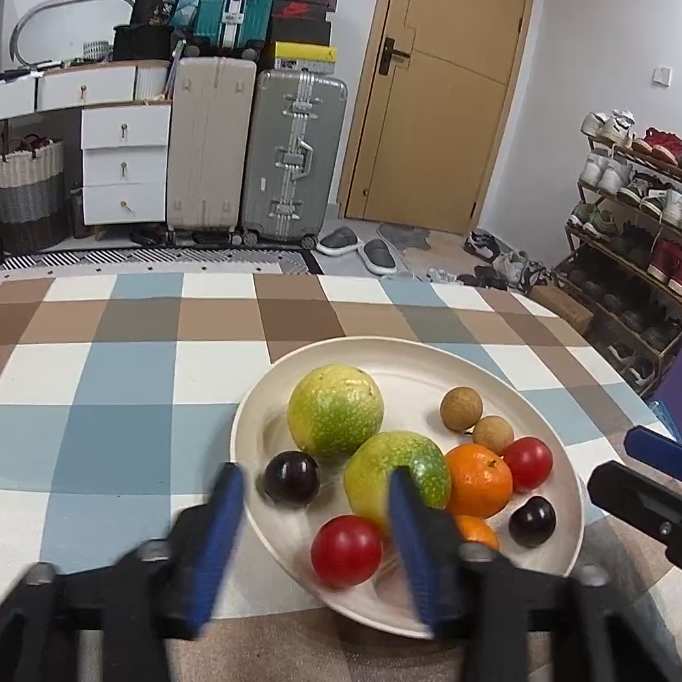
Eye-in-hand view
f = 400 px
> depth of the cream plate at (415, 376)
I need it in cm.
32.8
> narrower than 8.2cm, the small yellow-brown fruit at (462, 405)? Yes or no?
Yes.
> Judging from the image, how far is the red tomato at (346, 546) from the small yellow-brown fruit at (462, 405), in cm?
15.3
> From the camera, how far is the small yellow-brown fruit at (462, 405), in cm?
28.0
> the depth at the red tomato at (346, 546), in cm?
17.3
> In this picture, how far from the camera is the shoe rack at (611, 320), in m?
1.508
